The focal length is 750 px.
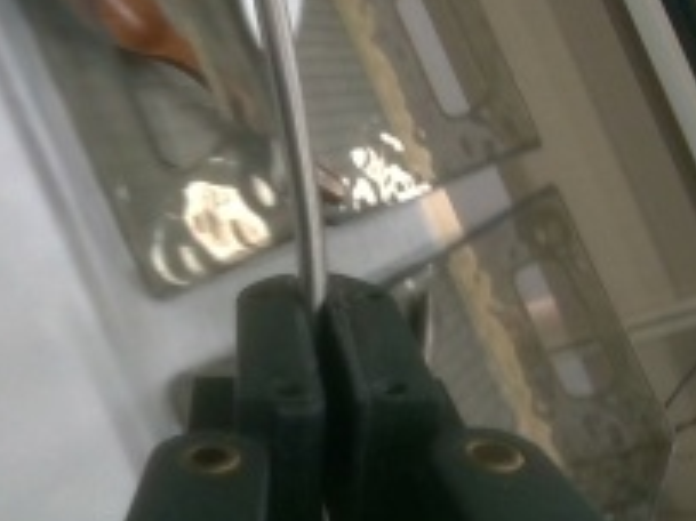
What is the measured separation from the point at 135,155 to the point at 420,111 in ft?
0.770

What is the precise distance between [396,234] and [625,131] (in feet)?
4.219

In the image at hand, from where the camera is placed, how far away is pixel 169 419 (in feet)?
0.787

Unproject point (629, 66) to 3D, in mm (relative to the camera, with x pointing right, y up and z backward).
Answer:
(538, 376, -1552)

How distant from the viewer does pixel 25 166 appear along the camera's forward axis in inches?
8.93

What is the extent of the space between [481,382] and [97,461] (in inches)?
10.77

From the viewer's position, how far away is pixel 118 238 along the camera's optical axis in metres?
0.248

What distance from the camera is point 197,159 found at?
29.8 cm

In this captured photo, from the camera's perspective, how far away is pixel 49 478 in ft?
0.643

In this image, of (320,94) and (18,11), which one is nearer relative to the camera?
(18,11)

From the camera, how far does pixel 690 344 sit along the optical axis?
1556 millimetres

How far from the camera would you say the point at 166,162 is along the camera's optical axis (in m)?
0.280

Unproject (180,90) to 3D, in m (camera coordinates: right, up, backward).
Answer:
(-0.070, 0.070, -0.304)

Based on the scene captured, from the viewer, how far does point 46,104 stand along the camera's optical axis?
0.243 meters

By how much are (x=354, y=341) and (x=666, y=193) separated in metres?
1.596

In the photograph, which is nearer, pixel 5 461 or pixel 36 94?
pixel 5 461

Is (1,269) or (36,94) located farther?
(36,94)
